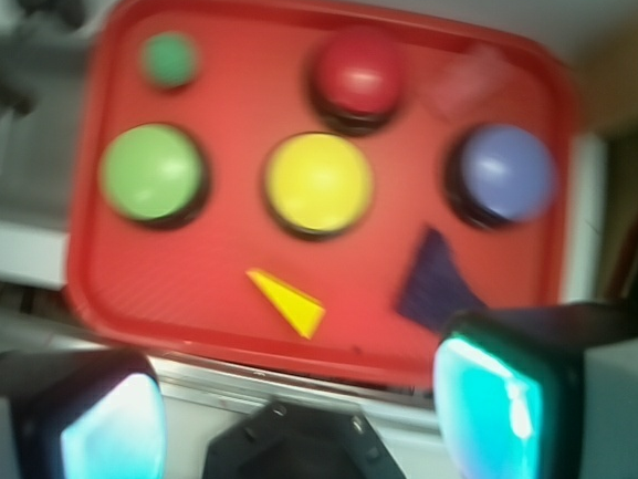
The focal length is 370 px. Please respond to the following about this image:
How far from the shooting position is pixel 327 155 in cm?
26.1

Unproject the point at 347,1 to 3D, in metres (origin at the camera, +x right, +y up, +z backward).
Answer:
(0.024, 0.195, -0.292)

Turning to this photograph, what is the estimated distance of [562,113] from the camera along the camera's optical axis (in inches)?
11.97

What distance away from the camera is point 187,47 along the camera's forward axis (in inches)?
10.93

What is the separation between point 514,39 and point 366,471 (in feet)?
1.202

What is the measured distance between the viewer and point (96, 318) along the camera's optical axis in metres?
0.269

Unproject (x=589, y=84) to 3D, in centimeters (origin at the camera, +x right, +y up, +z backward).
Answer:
(23.9, 13.6, -31.0)

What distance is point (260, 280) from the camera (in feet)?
0.946

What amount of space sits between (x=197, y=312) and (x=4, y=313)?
0.554 ft

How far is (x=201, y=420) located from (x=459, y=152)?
0.294 m

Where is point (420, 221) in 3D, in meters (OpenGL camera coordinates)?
(0.084, 0.015, -0.304)

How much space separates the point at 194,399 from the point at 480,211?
10.44 inches

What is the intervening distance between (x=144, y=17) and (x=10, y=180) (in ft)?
0.599

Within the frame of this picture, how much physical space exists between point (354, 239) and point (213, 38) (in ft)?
0.677

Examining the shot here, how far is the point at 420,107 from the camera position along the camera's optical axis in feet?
1.004

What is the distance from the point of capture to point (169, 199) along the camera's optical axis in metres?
0.257

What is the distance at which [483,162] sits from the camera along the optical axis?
283 mm

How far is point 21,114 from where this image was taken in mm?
288
